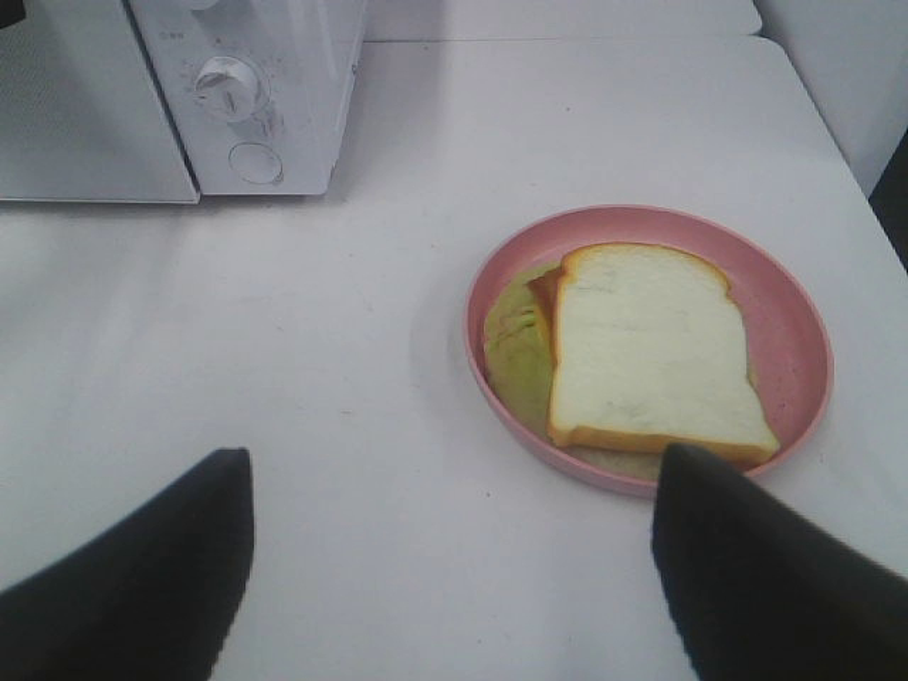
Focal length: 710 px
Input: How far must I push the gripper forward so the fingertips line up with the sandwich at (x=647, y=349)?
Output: 24.3 cm
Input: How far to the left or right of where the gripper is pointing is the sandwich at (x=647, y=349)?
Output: 10.9 cm right
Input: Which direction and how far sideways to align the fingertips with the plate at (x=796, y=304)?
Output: 21.4 cm right
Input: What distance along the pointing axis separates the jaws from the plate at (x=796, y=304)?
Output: 30.0 cm
